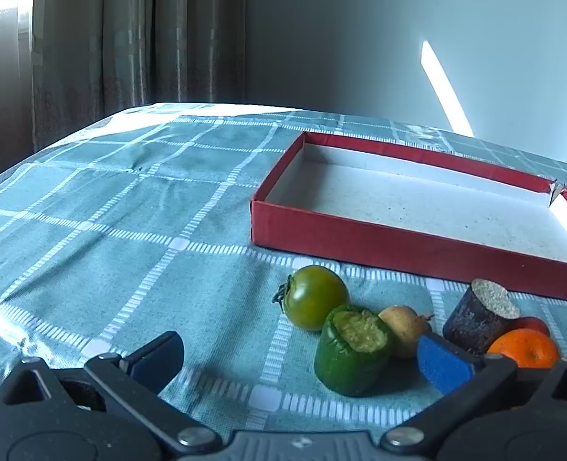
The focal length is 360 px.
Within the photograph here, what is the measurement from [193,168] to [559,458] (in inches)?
14.64

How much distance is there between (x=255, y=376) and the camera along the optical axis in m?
0.155

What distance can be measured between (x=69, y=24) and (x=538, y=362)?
1015 millimetres

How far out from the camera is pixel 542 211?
1.090 feet

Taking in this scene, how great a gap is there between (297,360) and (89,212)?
0.740 feet

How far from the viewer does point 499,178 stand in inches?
13.84

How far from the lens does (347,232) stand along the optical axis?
8.73 inches

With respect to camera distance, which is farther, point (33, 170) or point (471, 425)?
point (33, 170)

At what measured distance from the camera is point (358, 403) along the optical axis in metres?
0.145

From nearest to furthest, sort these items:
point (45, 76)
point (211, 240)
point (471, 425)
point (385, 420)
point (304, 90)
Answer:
1. point (471, 425)
2. point (385, 420)
3. point (211, 240)
4. point (45, 76)
5. point (304, 90)

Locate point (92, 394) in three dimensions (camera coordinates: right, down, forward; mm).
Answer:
(-53, 44, 80)

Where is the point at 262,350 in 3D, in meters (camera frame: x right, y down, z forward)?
(-0.011, 0.060, 0.170)

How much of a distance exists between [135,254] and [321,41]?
1133 millimetres

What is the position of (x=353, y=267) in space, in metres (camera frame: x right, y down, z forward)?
(0.047, 0.025, 0.235)

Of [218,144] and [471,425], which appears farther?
[218,144]

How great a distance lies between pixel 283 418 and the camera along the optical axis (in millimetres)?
136

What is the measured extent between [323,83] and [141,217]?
1.072 metres

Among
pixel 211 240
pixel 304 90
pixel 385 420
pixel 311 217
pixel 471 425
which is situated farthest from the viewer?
pixel 304 90

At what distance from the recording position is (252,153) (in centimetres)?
40.8

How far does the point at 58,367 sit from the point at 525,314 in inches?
11.14

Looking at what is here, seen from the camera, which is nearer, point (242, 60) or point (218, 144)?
point (218, 144)

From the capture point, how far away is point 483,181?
1.169 feet

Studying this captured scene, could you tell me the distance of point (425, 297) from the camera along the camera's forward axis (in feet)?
0.692
